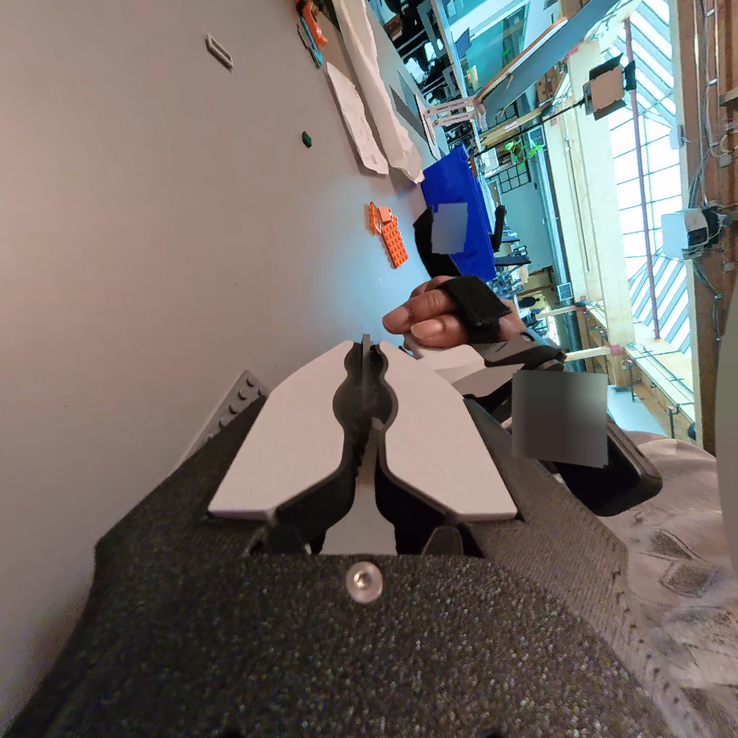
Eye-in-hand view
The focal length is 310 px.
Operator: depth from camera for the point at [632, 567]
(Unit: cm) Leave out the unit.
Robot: 25.2
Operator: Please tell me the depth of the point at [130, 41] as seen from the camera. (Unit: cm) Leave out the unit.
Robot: 13.3
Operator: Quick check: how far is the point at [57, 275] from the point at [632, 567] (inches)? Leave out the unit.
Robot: 15.6
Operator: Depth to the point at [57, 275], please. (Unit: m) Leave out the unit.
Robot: 0.095
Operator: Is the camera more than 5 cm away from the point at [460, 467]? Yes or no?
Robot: yes
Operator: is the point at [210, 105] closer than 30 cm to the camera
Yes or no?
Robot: yes
